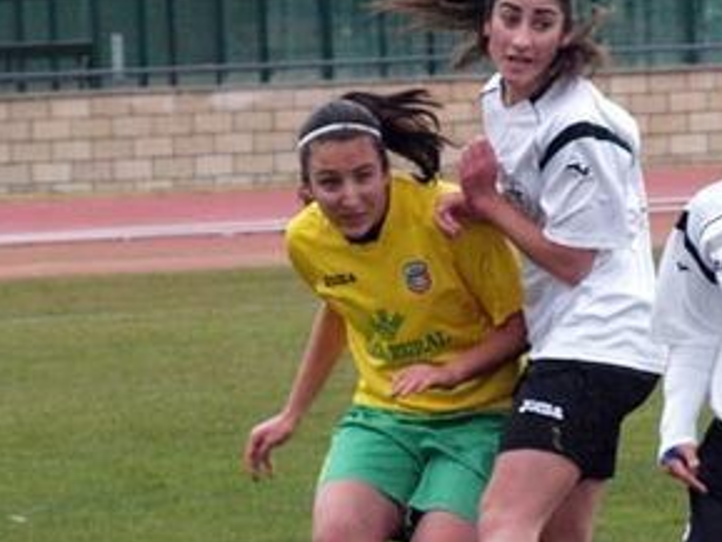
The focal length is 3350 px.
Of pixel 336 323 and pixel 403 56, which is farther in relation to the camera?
pixel 403 56

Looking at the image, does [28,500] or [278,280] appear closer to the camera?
[28,500]

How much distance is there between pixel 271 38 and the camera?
38.1 m

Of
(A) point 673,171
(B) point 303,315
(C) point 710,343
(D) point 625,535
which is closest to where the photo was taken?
(C) point 710,343

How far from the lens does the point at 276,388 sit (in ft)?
50.2

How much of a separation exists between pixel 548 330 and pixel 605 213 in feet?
0.93

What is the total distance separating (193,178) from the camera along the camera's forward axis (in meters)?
33.3

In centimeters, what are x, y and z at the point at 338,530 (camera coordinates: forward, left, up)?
(701, 5, -54)

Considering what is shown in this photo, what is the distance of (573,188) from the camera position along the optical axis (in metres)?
7.01

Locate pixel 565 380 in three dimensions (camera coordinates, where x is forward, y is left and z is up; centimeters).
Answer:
(699, -43, -23)

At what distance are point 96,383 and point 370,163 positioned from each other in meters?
8.88

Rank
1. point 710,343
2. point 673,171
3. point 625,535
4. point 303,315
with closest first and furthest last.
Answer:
point 710,343, point 625,535, point 303,315, point 673,171

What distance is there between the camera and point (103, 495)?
1208cm

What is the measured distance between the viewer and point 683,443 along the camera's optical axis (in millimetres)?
6635

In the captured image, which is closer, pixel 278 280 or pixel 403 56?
pixel 278 280

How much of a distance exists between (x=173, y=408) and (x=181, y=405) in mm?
89

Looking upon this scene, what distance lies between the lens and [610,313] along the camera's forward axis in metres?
7.08

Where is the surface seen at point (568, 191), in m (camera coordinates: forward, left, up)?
(7.01, -0.43, 0.17)

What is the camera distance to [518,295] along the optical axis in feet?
23.6

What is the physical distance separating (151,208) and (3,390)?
15508mm

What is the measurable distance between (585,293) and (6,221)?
23.5 m

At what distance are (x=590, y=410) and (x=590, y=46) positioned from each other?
78 cm

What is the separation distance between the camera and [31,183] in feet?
108
